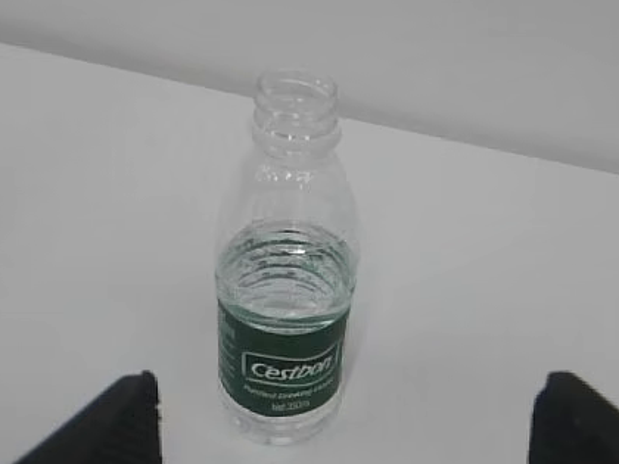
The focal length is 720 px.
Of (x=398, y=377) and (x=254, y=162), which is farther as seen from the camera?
(x=398, y=377)

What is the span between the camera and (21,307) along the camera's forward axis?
409mm

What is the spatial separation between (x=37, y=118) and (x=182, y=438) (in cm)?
30.8

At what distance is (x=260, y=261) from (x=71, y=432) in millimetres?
192

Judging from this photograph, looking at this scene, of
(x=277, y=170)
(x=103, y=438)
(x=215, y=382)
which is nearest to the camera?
(x=103, y=438)

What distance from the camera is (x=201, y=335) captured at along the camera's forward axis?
0.399 meters

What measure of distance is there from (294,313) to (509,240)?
0.238 meters

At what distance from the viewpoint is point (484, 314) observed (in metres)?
0.426

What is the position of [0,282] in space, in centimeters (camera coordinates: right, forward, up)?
(-17.5, 42.3, -2.9)

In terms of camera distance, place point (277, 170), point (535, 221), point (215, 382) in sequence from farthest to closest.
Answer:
1. point (535, 221)
2. point (215, 382)
3. point (277, 170)

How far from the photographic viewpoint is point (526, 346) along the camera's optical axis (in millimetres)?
406

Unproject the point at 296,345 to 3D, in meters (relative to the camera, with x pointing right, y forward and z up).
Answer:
(-0.005, 0.297, -0.047)

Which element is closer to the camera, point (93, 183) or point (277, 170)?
point (277, 170)

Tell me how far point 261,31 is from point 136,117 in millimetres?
125

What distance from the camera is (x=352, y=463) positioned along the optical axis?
0.342m

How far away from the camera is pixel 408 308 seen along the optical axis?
427 millimetres

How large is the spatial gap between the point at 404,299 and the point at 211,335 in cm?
11.7

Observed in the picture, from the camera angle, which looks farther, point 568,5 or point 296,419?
point 568,5

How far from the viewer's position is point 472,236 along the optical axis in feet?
1.581

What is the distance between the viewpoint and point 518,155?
561 millimetres

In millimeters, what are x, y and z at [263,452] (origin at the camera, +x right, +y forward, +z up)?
(-22, 344, -105)

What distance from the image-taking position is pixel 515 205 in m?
0.512

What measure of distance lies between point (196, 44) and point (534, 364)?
39.3cm
